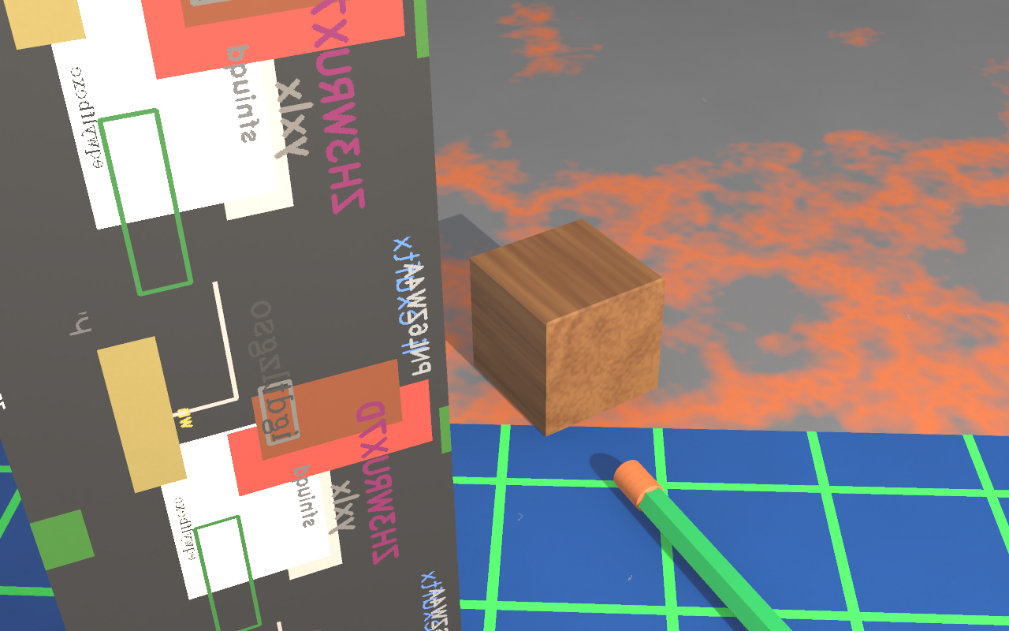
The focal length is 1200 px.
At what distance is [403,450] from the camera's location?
0.681 ft

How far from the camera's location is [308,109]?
16.6cm

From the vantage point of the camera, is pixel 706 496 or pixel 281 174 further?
pixel 706 496

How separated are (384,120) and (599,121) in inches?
13.50

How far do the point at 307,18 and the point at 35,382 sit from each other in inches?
2.57

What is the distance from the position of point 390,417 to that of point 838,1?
48.4 cm

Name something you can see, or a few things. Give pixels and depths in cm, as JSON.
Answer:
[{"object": "block", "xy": [566, 324], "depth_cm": 32.3}]

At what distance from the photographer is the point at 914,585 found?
0.295 metres

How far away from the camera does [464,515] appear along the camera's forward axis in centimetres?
31.7

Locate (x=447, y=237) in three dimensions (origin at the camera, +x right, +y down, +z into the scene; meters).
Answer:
(-0.021, -0.028, 0.432)

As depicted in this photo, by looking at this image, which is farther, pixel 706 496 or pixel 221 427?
pixel 706 496

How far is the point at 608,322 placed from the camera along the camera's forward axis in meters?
0.331

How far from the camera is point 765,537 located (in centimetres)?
30.9

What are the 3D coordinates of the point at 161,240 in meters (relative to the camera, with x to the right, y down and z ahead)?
(-0.048, -0.011, 0.168)

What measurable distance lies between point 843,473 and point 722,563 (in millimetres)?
57

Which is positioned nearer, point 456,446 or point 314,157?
point 314,157

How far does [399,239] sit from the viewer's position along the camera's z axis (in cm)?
18.4

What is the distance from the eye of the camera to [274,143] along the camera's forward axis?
0.167 metres
